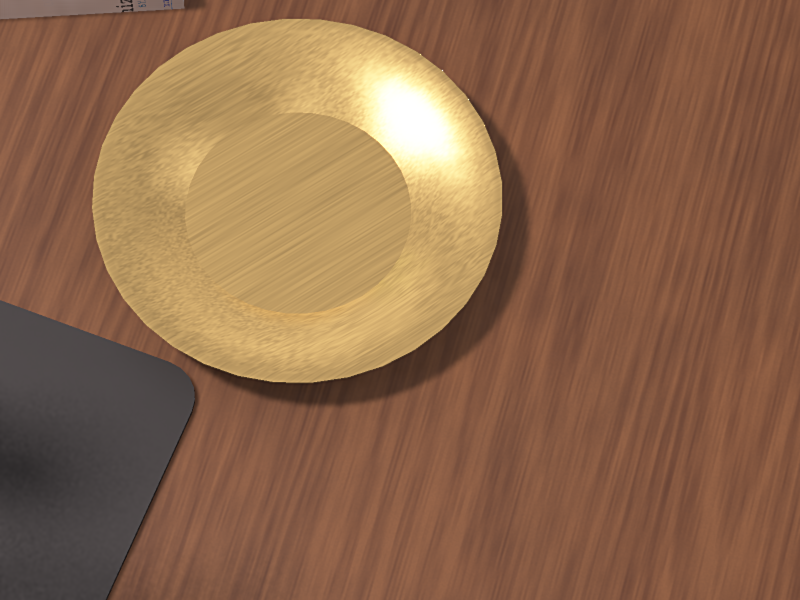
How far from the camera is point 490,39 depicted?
0.998 m

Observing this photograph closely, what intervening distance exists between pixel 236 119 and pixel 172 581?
174 mm

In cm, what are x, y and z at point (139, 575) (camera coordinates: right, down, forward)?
(-8.7, 9.2, 90.8)

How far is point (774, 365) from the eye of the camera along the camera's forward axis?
0.944m

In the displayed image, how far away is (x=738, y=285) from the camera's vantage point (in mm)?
957

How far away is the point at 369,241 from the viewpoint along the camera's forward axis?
3.142 ft

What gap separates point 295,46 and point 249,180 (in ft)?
0.173

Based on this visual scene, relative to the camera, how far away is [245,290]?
94.9 cm

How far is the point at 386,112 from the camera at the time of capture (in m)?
0.974

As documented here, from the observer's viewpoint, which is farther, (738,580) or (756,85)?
(756,85)

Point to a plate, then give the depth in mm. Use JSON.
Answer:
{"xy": [297, 200], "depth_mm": 964}

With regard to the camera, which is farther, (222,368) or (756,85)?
(756,85)

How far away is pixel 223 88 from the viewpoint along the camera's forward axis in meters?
0.975

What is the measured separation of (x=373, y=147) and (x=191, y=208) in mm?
69

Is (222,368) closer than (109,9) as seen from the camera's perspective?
Yes

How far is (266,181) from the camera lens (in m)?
0.967

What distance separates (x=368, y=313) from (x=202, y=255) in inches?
2.49

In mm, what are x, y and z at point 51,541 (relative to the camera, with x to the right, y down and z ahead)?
(-116, 81, 910)
